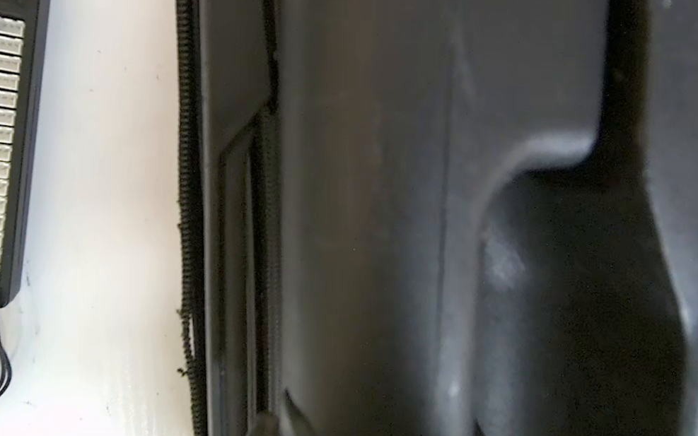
- Determine whether pixel (167,217) is positioned at a distance of less than 60 centimetres from the camera. Yes or no?
- yes
- Depth check: is pixel (647,116) in front of pixel (6,119) from the camera's point of view? Yes or no?
- yes
- I'd like the distance from the camera to pixel (577,41). In centimetres, please. Round it. Say it as you would aloud.
- six centimetres
- What is the direct line distance between pixel (155,342) and pixel (95,155), in centimetres? Round it. Say it as you would aloud.
- nine centimetres
- Measure how far pixel (167,217) and pixel (647,116) are from each other. In centimetres, please. Round it. Say it as you would aloud.
- twenty-two centimetres
